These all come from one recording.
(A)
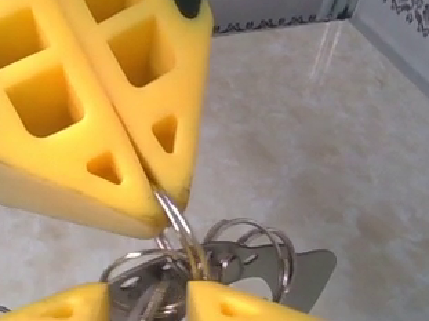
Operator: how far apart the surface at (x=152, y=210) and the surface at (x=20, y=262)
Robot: 43.2 centimeters.
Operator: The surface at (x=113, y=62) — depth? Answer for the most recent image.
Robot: 9.1 centimeters.
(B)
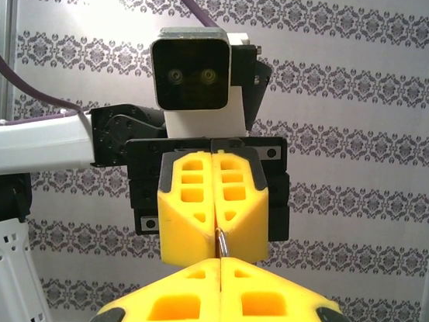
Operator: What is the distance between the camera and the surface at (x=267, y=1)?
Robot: 66.2 centimeters.
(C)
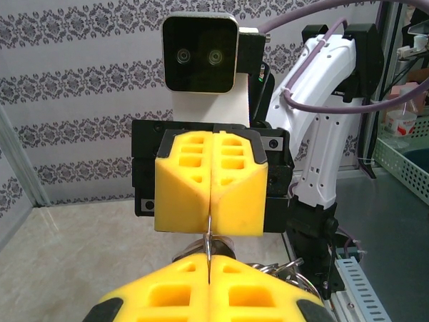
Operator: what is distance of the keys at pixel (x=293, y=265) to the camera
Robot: 55.3 centimeters.
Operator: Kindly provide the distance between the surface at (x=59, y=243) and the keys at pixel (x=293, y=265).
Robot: 57.2 centimeters.
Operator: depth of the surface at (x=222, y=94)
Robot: 17.0 centimeters.
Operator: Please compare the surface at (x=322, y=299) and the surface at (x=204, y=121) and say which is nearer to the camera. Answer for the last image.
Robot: The surface at (x=204, y=121).
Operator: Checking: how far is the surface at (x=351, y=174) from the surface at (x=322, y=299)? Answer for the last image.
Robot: 43.0 centimeters.
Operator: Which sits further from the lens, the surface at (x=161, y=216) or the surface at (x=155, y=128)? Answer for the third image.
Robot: The surface at (x=155, y=128).
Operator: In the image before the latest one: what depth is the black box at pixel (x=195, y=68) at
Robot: 17.0 centimeters.
